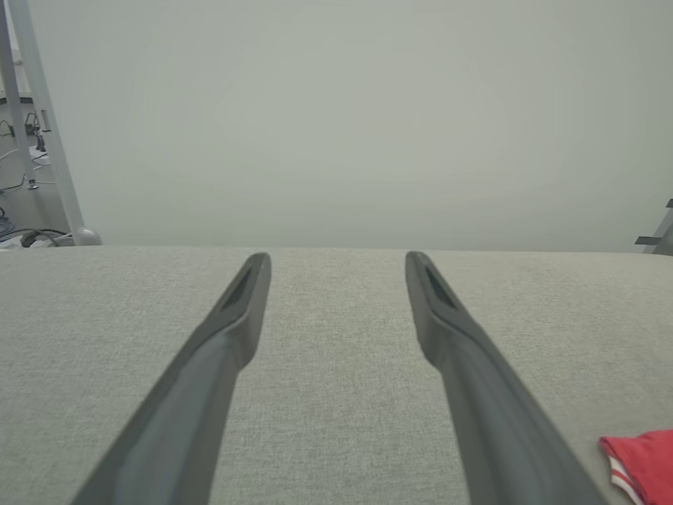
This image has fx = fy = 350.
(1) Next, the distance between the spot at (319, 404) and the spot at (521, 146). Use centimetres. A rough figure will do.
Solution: 58
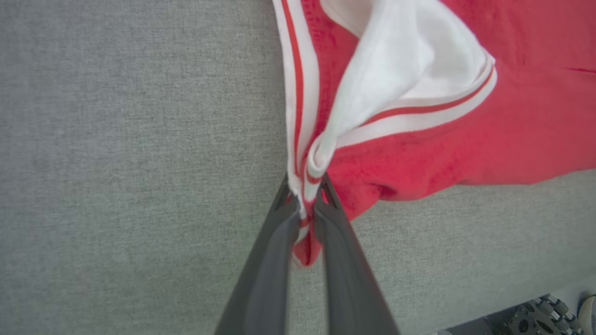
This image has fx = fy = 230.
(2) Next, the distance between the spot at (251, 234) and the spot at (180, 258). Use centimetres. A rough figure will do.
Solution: 4
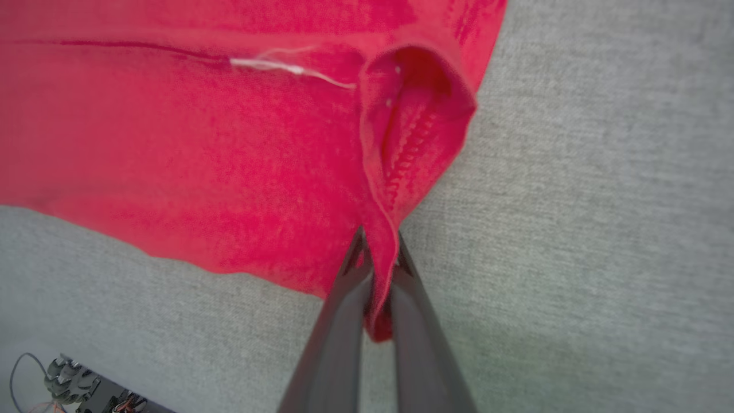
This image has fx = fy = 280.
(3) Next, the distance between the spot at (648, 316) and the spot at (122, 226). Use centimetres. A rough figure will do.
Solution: 20
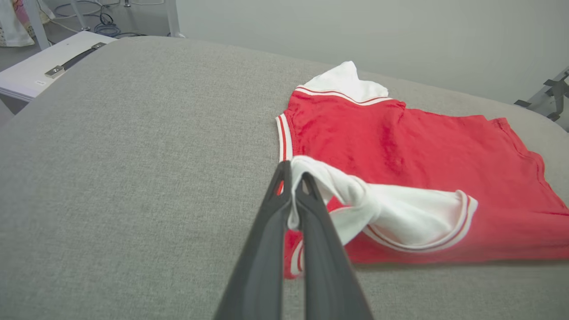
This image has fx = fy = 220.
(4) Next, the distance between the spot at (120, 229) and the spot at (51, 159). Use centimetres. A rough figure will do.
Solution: 11
